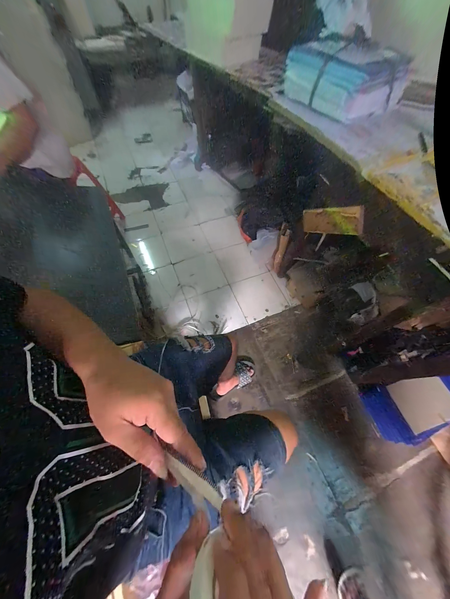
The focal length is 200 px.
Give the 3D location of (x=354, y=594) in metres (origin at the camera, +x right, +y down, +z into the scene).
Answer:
(0.413, 0.939, 0.636)

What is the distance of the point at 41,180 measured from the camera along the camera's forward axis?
3.384 feet

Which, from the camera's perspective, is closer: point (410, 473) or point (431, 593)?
point (431, 593)

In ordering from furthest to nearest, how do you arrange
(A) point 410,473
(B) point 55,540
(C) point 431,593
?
(A) point 410,473 > (C) point 431,593 > (B) point 55,540

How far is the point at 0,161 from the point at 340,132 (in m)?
1.53

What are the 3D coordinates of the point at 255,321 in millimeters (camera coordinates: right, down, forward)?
(183, 131, 1195)

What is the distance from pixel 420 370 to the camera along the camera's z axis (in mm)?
903

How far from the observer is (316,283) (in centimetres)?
115.3

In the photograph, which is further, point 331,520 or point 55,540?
point 331,520

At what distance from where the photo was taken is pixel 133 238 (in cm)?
152.4

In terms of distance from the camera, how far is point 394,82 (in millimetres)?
568

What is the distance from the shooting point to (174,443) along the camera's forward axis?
0.627ft

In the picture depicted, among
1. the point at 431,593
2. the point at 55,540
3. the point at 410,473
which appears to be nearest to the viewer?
the point at 55,540

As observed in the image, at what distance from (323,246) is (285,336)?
53.0cm

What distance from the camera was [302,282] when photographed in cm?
121.1

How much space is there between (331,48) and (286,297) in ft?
3.29

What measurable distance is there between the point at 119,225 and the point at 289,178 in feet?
4.09

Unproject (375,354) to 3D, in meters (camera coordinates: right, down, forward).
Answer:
(0.748, 0.275, 0.996)

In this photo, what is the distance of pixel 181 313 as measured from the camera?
1222 millimetres

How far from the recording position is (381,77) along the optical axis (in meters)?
0.55

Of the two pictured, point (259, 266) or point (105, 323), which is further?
point (259, 266)

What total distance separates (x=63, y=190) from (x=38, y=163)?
129 millimetres

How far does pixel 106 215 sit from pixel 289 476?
158.9 centimetres
